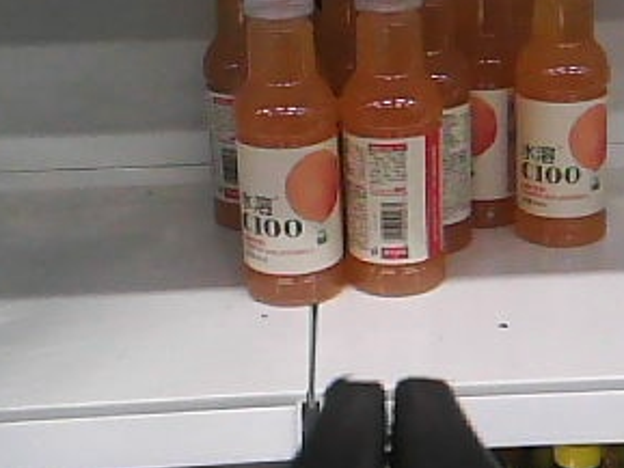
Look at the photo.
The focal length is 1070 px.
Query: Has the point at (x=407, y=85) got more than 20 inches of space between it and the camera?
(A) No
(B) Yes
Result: (B)
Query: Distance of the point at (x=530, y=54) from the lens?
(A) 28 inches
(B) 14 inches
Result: (A)
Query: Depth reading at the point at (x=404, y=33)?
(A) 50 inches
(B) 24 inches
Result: (B)
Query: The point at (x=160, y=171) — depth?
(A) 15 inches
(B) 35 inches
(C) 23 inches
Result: (B)
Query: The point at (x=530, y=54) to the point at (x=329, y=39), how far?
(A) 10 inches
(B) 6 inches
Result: (B)
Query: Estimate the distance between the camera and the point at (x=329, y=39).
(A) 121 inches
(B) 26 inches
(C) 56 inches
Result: (B)
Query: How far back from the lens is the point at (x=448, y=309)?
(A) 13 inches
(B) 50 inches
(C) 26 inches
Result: (C)
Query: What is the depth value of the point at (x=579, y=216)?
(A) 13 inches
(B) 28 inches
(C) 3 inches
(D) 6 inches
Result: (B)
